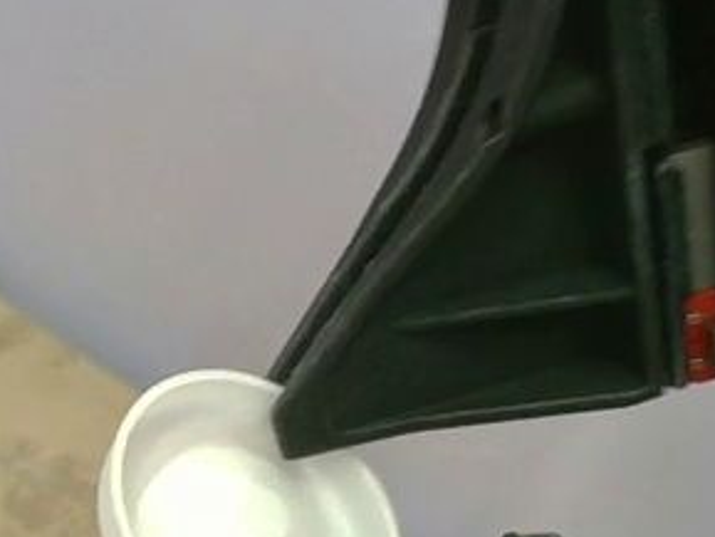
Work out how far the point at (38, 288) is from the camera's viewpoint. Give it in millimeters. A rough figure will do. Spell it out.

Nine hundred fifty millimetres.

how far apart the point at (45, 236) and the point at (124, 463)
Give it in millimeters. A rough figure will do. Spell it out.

Seven hundred sixty-eight millimetres.

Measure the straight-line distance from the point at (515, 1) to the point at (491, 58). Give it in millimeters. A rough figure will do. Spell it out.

Eleven millimetres.

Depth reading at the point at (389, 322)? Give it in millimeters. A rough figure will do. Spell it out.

Two hundred twenty millimetres.

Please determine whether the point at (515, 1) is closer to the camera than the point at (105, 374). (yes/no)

Yes.

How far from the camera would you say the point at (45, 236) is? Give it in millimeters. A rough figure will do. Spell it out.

Nine hundred thirty-one millimetres.

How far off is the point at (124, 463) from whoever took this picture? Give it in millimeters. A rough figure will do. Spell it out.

Two hundred one millimetres.

